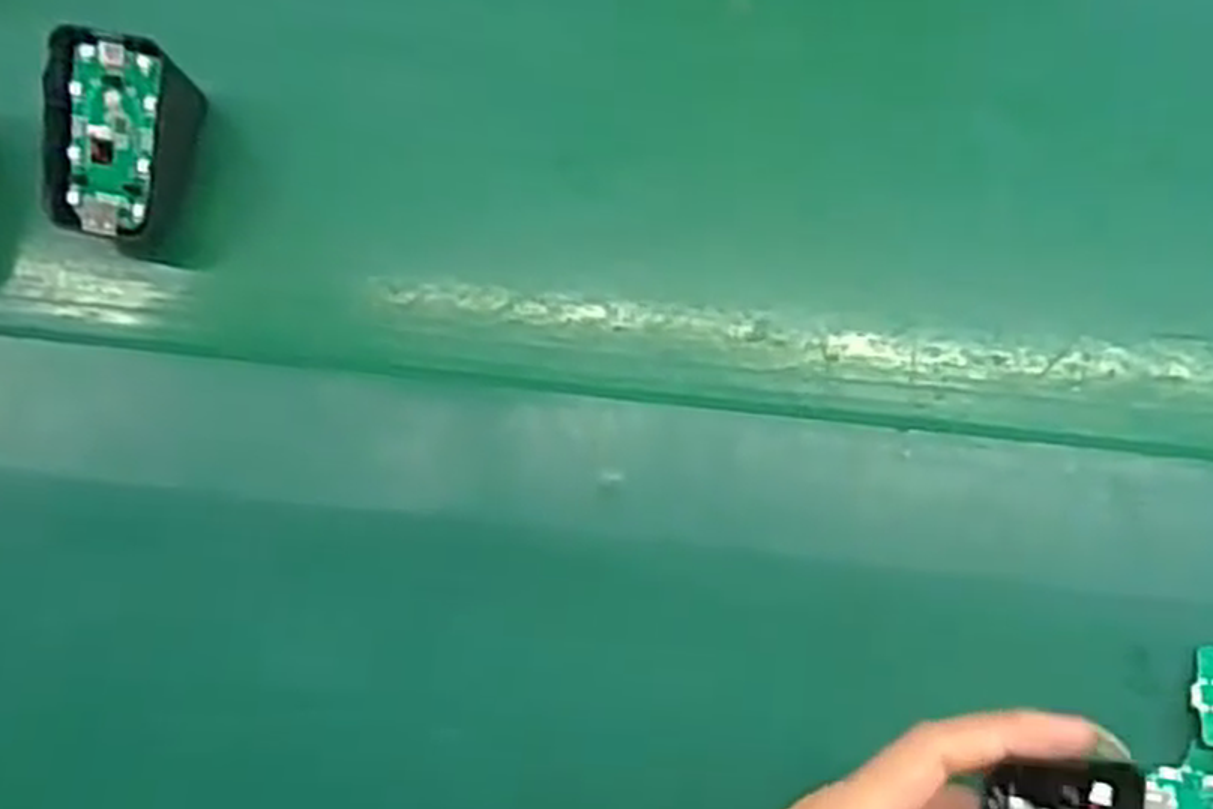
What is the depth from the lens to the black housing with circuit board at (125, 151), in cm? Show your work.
Edge pixels: (125, 34), (125, 249)
Physical size parallel to the image plane: about 7.8 cm
Size in pixels = 249 - 34 = 215 px
Focal length: about 1140 px
Distance from the camera = focal length * physical size / size in pixels = 1140 * 7.8 / 215 = 41.4 cm
